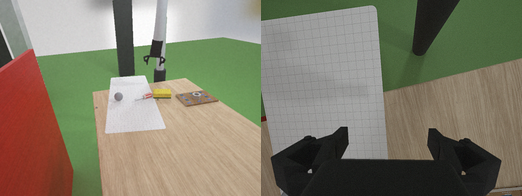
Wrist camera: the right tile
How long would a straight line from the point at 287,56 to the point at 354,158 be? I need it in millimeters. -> 232
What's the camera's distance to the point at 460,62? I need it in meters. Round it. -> 0.82
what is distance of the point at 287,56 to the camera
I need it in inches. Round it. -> 10
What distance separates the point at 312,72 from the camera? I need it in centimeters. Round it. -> 26
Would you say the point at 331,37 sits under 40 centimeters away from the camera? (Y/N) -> Y
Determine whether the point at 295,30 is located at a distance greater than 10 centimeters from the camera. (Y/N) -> Y
